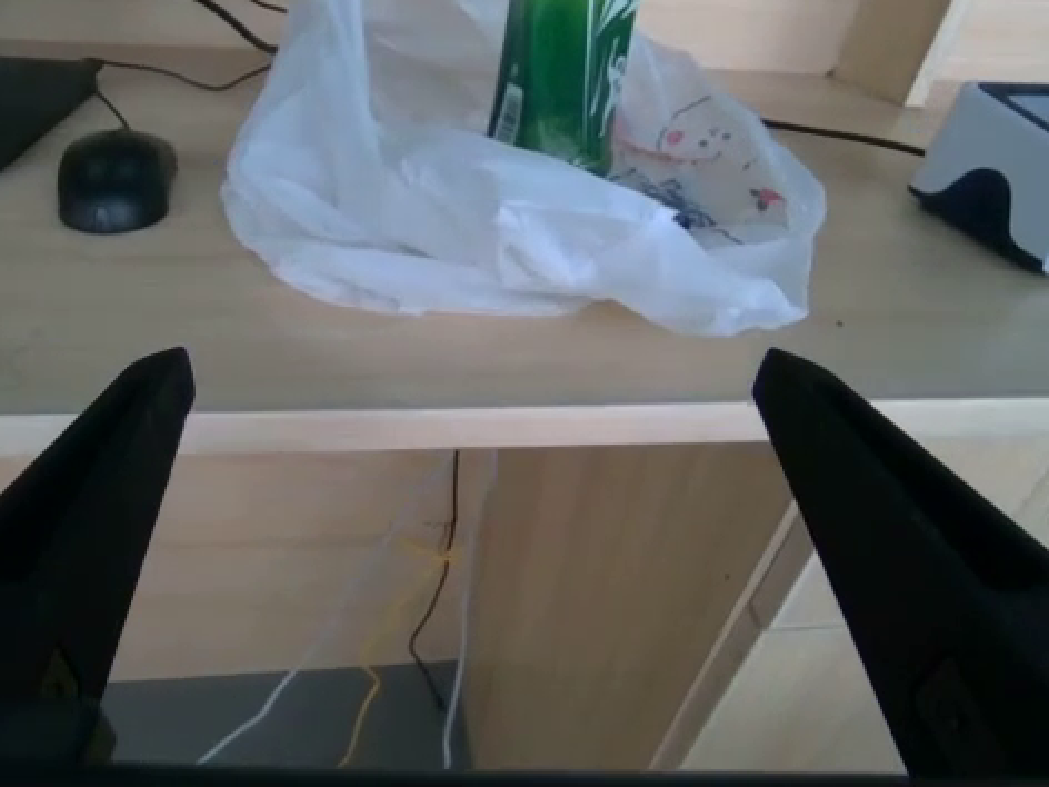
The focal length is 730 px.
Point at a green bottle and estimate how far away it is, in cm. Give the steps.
Location: (567, 21)
Edge pixels: (503, 59), (621, 81)
Span in pixels = √((621 - 503)² + (81 - 59)²) = 120 px
Real span ≈ 5.8 cm
Distance = focal length · real span / span in pixels = 730 · 5.8 / 120 = 35.3 cm
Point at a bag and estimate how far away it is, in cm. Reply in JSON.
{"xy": [405, 216], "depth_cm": 28.2}
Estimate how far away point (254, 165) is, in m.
0.328
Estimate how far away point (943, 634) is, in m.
0.082
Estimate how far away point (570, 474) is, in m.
0.605
